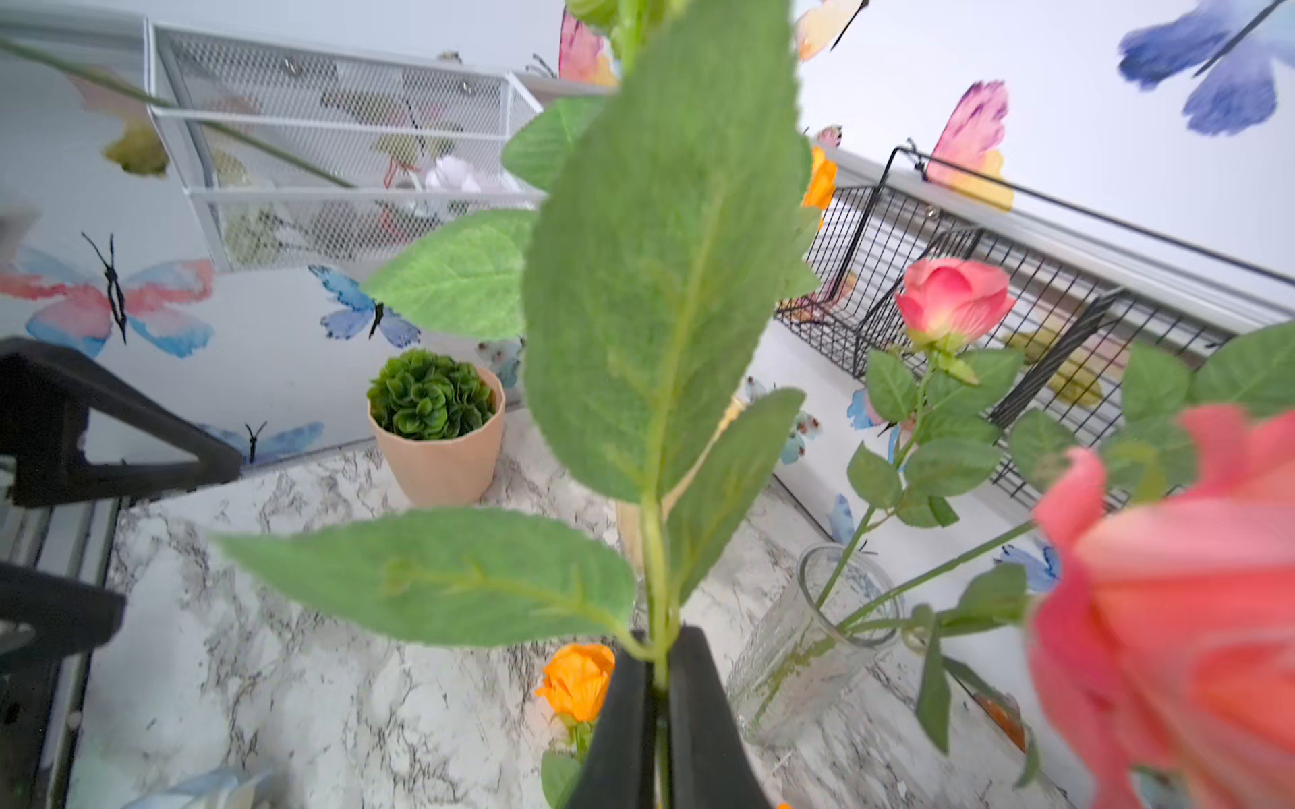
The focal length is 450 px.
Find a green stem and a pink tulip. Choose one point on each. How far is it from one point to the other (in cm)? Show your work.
Green stem: pixel (852, 619), depth ≈ 32.0 cm
Pink tulip: pixel (955, 301), depth ≈ 30.0 cm
Offset in the image plane ≈ 21.3 cm
Depth offset = 32.0 − 30.0 = 2.0 cm
Total distance = √(offset in the image plane² + depth offset²) = √(21.3² + 2.0²) = 21.4 cm
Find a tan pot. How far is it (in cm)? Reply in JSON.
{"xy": [442, 473], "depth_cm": 45.6}
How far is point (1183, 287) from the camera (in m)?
0.328
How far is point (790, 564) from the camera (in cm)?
57.3
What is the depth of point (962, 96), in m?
0.425
